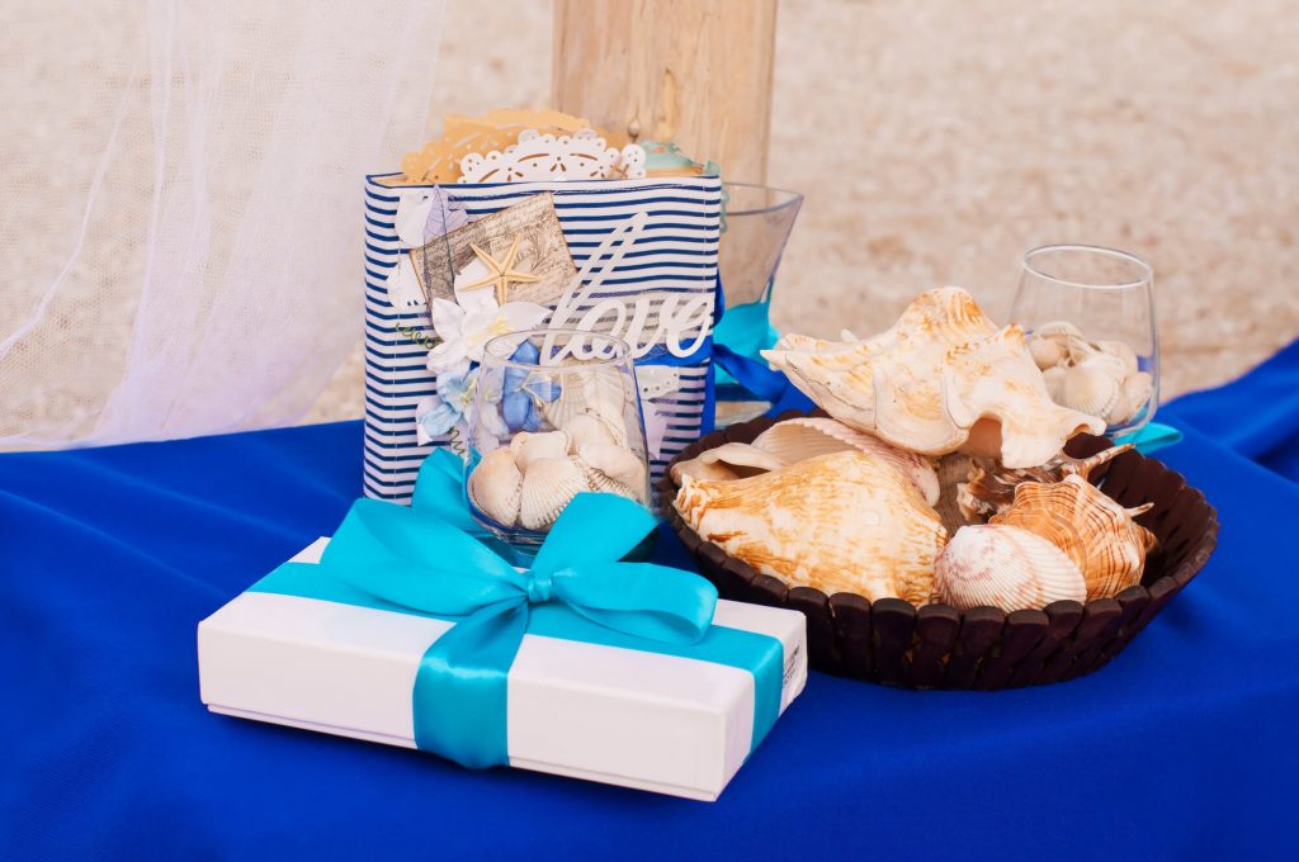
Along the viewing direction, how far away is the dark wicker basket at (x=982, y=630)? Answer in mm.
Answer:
950 mm
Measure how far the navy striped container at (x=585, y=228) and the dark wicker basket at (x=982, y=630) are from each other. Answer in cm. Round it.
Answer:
35 cm
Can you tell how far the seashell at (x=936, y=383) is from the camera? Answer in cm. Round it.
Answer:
105 cm
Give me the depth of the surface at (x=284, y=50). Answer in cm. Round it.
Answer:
124 cm
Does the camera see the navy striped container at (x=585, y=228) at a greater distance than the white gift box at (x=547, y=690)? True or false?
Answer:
True
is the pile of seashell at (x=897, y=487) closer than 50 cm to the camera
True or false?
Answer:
False
